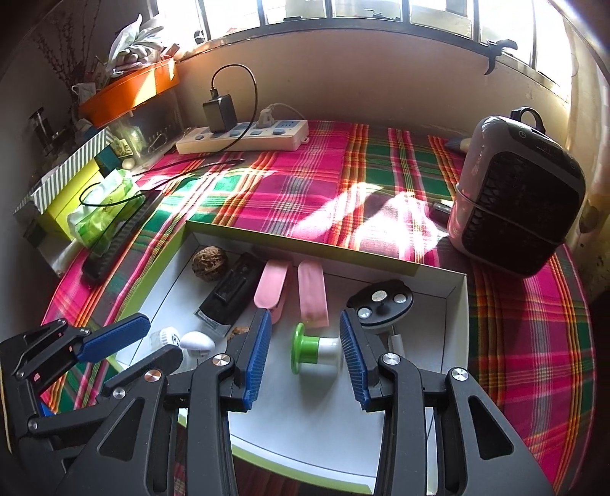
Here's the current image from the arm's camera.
The spot at (195, 72) is it farther from camera than the spot at (291, 172)? True or false?
=> true
Is the spot at (480, 377) further away from the camera than the spot at (335, 231)? True or false?
=> false
Estimate the distance from the camera to the spot at (275, 254). Measure in centimetres. Round it.
=> 19
Which is the more faraway one, the spot at (154, 334) or the spot at (214, 98)?
=> spot at (214, 98)
